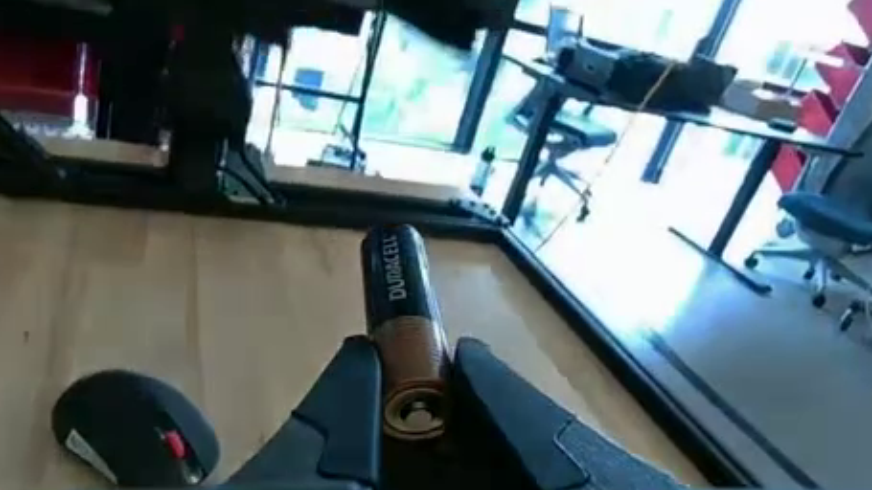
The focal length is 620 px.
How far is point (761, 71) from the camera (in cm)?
375.1
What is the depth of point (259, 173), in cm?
69.0
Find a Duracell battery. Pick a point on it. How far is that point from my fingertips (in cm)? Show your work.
Where the fingertips would meet: pixel (428, 367), depth ≈ 10.9 cm
Duracell battery: pixel (399, 299), depth ≈ 11.4 cm
Forward = object depth - fingertip depth = 11.4 - 10.9 = 0.5 cm
Right of the fingertips ≈ -0.5 cm
Down from the fingertips ≈ -1.2 cm
Distance = √(forward² + right² + down²) = √(0.5² + (-0.5)² + (-1.2)²) = 1.4 cm
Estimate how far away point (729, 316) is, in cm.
278.2
